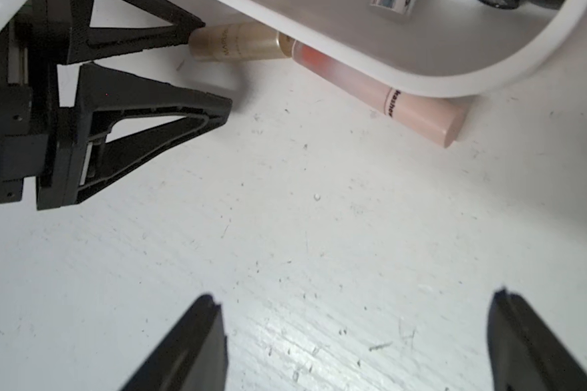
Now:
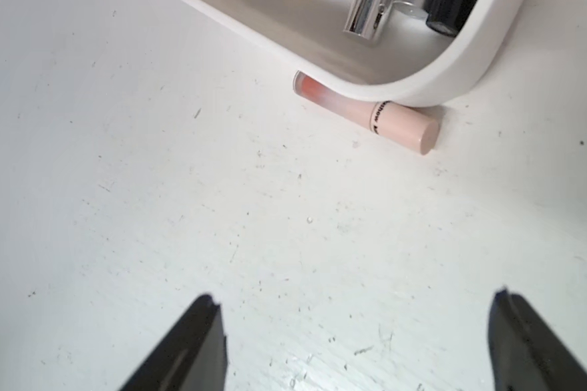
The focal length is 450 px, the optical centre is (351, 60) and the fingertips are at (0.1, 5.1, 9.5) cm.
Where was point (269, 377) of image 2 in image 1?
[268, 367]
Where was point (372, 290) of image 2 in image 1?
[391, 281]
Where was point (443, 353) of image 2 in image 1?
[474, 356]
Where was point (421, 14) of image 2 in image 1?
out of view
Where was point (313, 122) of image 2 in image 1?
[322, 87]
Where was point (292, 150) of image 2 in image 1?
[296, 116]
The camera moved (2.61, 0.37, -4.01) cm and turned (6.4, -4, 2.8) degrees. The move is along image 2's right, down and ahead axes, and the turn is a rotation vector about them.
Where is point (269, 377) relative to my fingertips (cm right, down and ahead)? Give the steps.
In image 1: (268, 367)
Lens distortion: small
Without the rotation = (268, 367) rotated by (-6.4, 4, -2.8) degrees = (312, 447)
Parallax in y = 447 - 377 = 70 px
Pixels from centre = 447 - 60 = 387 px
Depth = (focal length · move down - pixels from centre · move ahead) / parallax = (450 · 0.37 - 387 · (-4.01)) / 70 = (166.5 - (-1551.87)) / 70 = 1718.37 / 70 = 24.5 cm
Right of the camera ≈ -4.5 cm
Down from the camera ≈ 16.1 cm
From the fingertips = (right, down, depth) - fingertips = (-4.5, 16.1, 24.5) - (0.1, 5.1, 9.5) = (-4.6, 11.0, 15.0) cm
Is that point where the fingertips would close? no
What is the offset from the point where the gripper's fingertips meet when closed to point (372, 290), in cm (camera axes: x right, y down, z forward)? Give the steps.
In image 1: (391, 281)
Lens distortion: small
Without the rotation = (391, 281) rotated by (-6.4, 4, -2.8) degrees = (440, 347)
Parallax in x = 440 - 372 = 68 px
Pixels from centre = 440 - 351 = 89 px
Depth = (focal length · move right - pixels from centre · move ahead) / parallax = (450 · 2.61 - 89 · (-4.01)) / 68 = (1174.5 - (-356.89)) / 68 = 1531.39 / 68 = 22.5 cm
Right of the camera ≈ 1.0 cm
Down from the camera ≈ 10.7 cm
From the fingertips = (right, down, depth) - fingertips = (1.0, 10.7, 22.5) - (0.1, 5.1, 9.5) = (0.9, 5.6, 13.0) cm
Is that point where the fingertips would close? no
